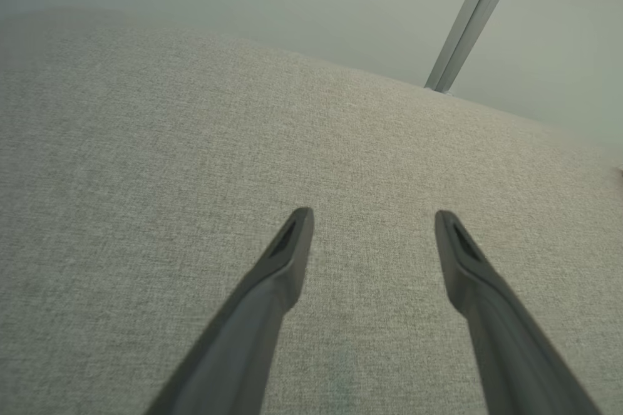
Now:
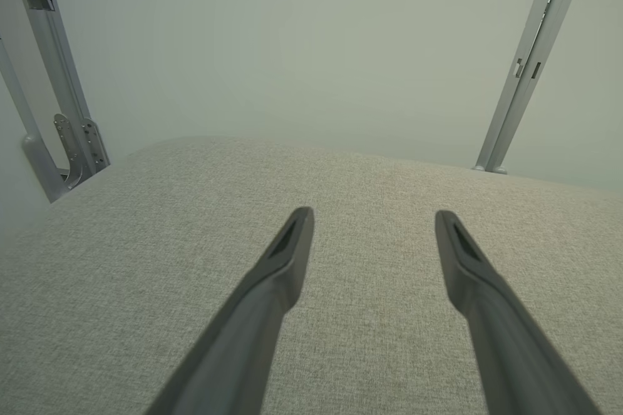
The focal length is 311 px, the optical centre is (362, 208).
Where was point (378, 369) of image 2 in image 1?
[321, 303]
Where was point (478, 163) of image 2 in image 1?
[429, 80]
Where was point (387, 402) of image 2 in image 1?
[331, 339]
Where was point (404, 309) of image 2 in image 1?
[351, 236]
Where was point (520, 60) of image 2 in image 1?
out of view
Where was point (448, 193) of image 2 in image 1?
[401, 110]
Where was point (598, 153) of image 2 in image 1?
[541, 86]
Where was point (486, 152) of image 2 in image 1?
[438, 69]
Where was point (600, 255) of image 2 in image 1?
[542, 186]
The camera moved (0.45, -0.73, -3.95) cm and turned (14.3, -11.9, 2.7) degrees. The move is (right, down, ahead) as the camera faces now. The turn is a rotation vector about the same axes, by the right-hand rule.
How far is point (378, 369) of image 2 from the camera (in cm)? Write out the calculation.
Same point in image 1: (321, 303)
Lens distortion: small
Corrected for the turn = (321, 303) rotated by (-14.3, 11.9, -2.7) degrees = (392, 397)
Parallax in y = 397 - 369 = 28 px
Pixels from centre = 397 - 208 = 189 px
Depth = (focal length * move down - pixels from centre * move ahead) / parallax = (311 * (-0.73) - 189 * (-3.95)) / 28 = (-227.03 - (-746.55)) / 28 = 519.52 / 28 = 18.6 cm
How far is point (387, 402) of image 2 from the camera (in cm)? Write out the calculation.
Same point in image 1: (331, 339)
Lens distortion: small
Corrected for the turn = (331, 339) rotated by (-14.3, 11.9, -2.7) degrees = (406, 444)
Parallax in y = 444 - 402 = 42 px
Pixels from centre = 444 - 208 = 236 px
Depth = (focal length * move down - pixels from centre * move ahead) / parallax = (311 * (-0.73) - 236 * (-3.95)) / 42 = (-227.03 - (-932.2)) / 42 = 705.17 / 42 = 16.8 cm
